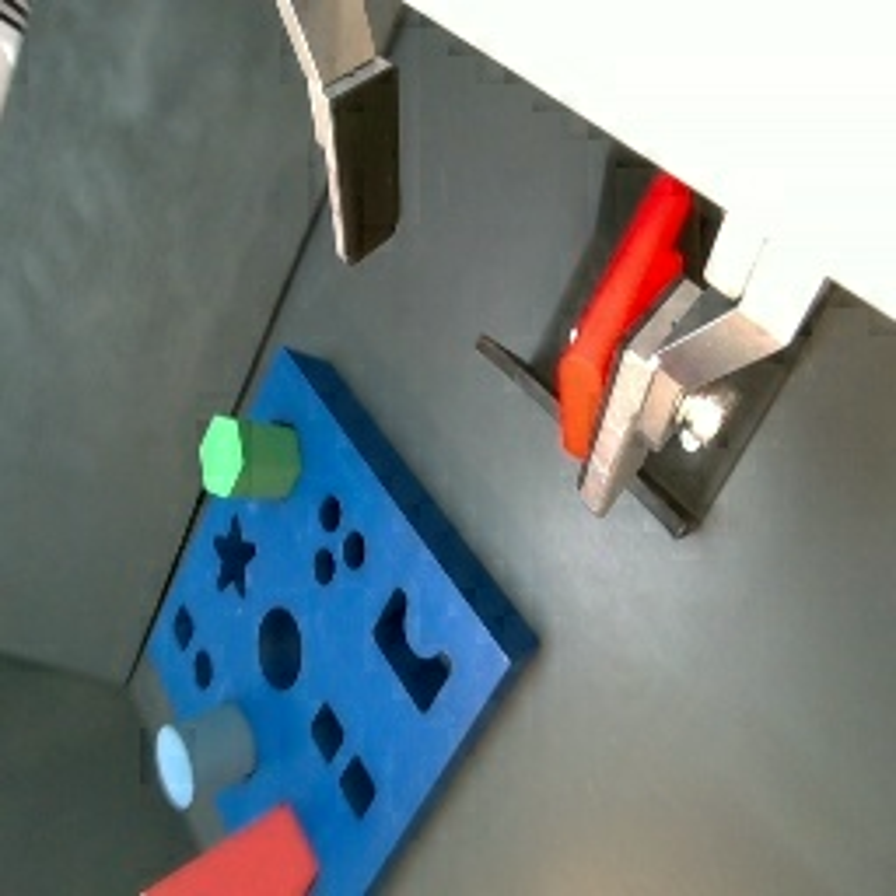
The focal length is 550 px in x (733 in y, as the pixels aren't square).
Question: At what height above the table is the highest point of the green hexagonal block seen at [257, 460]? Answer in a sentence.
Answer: Measured up from the table, the highest point of the green hexagonal block seen at [257, 460] is at 3.9 inches.

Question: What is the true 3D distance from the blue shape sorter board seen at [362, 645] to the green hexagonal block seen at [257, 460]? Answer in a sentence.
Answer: The distance from the blue shape sorter board seen at [362, 645] to the green hexagonal block seen at [257, 460] is 4.3 inches.

